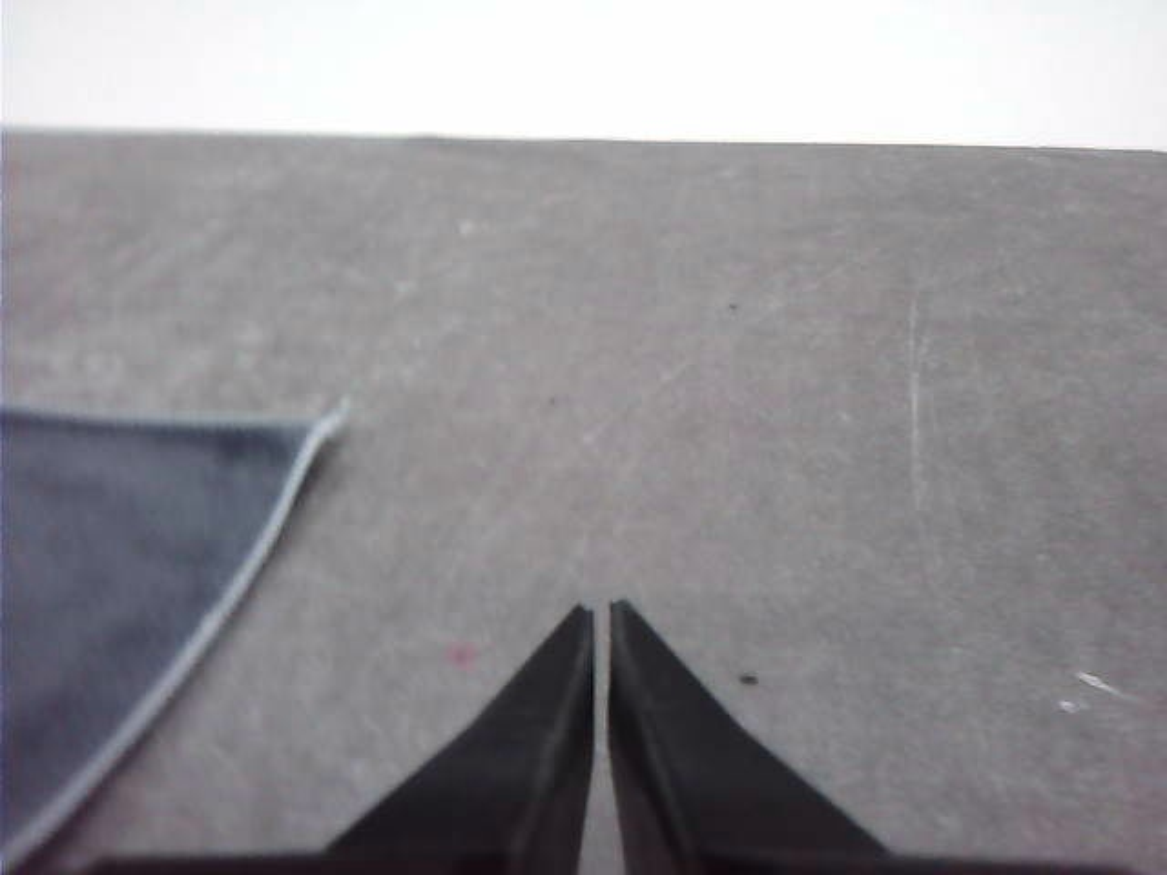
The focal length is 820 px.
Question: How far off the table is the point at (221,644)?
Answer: 0.0 cm

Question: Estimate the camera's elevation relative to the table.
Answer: 21.0 cm

